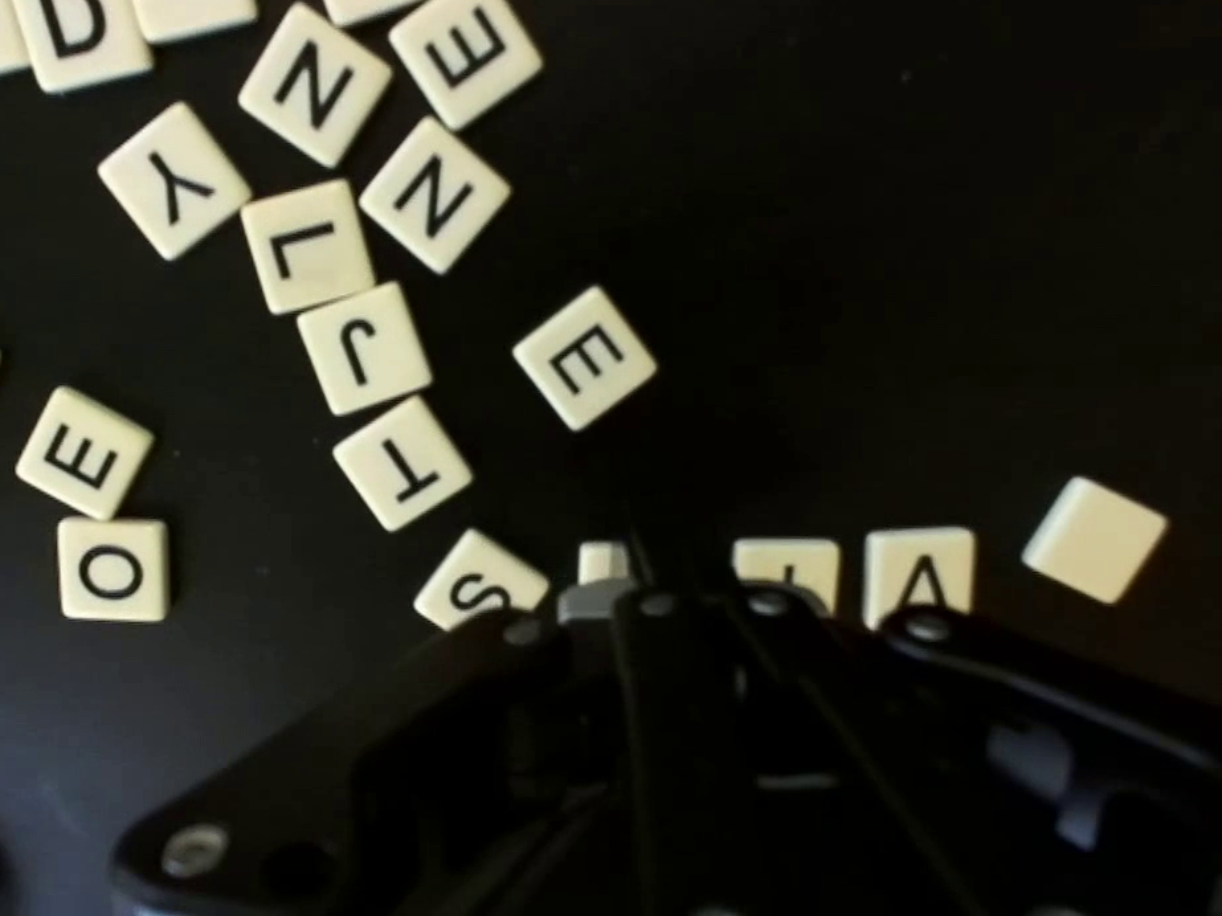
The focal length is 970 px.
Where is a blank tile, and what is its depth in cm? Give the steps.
Position in the image: (1095, 539)
Edges: (1068, 587), (1121, 494)
Span in the image = √((1121 − 1068)² + (587 − 494)²) = 107 px
Physical span ≈ 1.9 cm
Depth = focal length × physical span ÷ span in the image = 970 × 1.9 ÷ 107 = 17.2 cm
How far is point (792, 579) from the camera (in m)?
0.180
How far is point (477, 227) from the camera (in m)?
0.165
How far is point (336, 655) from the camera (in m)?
0.186
